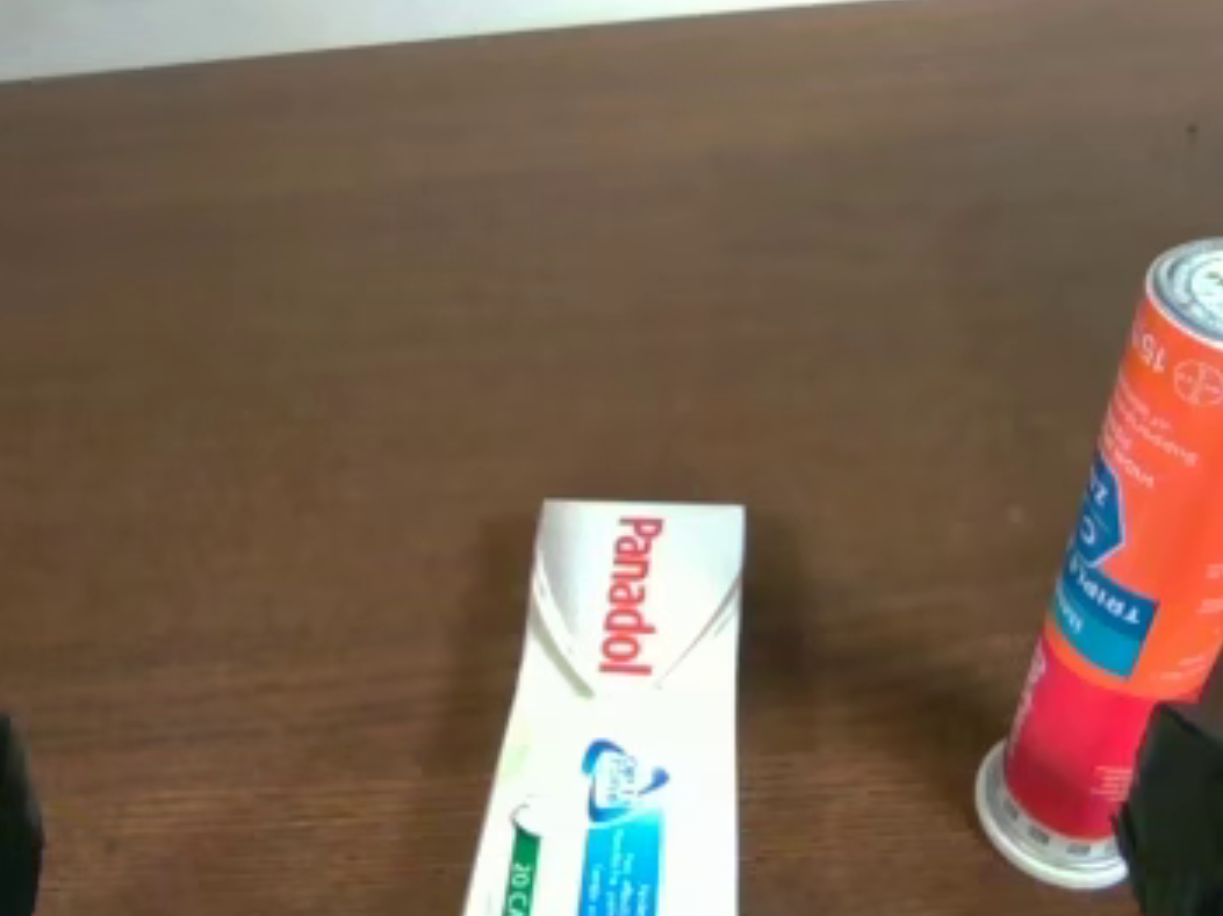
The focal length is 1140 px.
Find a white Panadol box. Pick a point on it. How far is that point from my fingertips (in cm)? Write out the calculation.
Where the fingertips would meet: at (581, 771), depth ≈ 9.5 cm
White Panadol box: at (601, 903), depth ≈ 20.3 cm
Ahead = object depth - fingertip depth = 20.3 - 9.5 = 10.8 cm
Right of the fingertips ≈ 0.2 cm
Down from the fingertips ≈ 6.2 cm
Straight-line distance = √(ahead² + right² + down²) = √(10.8² + 0.2² + 6.2²) = 12.5 cm
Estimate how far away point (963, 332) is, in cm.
36.8
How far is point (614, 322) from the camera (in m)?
0.388
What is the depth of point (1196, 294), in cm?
15.3
